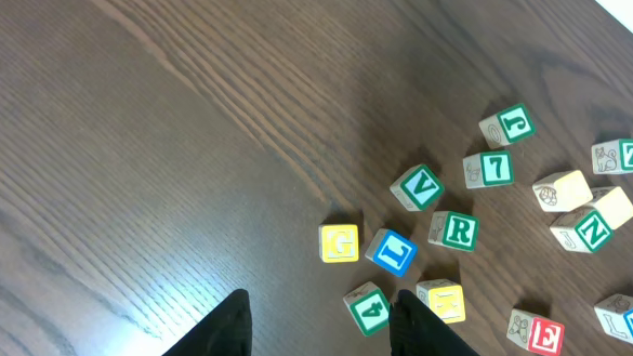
**Question:** In the approach direction, what's the distance between the fingertips and the yellow cube near (339, 236)? (Unit: mm)
**Answer:** 173 millimeters.

**Question:** How far across, left or right, is the yellow cube near (339, 236) from the jaws? (Unit: mm)
**Answer:** Right: 17 millimeters.

**Question:** What's the sideways correction so the jaws line up with the block near (562, 189)? (Unit: mm)
**Answer:** Right: 219 millimeters.

**Question:** What's the along-axis gap between the gripper tips and the block near (562, 189)? (Unit: mm)
**Answer:** 210 millimeters.

